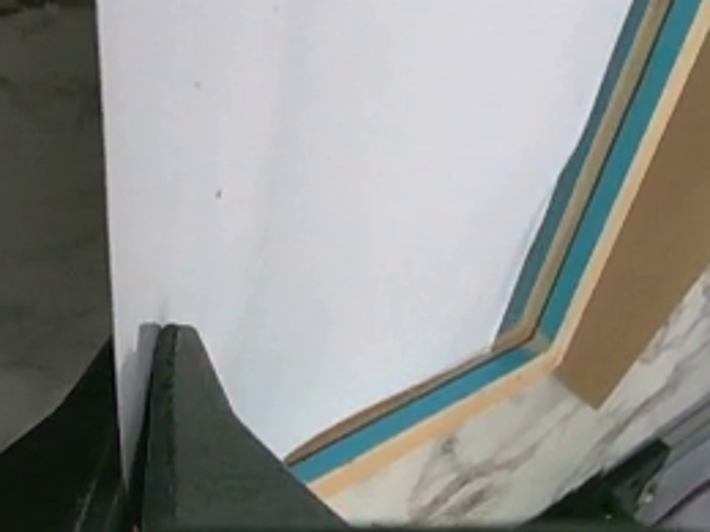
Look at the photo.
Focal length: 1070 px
Please determine whether pixel (435, 399) is closer to the camera than pixel (427, 23). (Y/N)
Answer:
N
At what distance from the camera does pixel (96, 211) appear, in mm? Leave out the unit.
Answer:
227
Report the depth value at pixel (528, 167). (Unit: mm) Leave out the unit.
Answer:
353
What's the range from the camera to pixel (102, 192), in mm? Leave out the unit.
Answer:
224
Say the depth of pixel (563, 380). (Unit: mm) Leave out the unit.
Answer:
525
pixel (438, 375) further than 700 mm from cam
(Y/N)
Answer:
N
In three-dimensional space, how far apart are pixel (563, 380) and pixel (435, 399), in mm? Leave out the unit.
Answer:
165
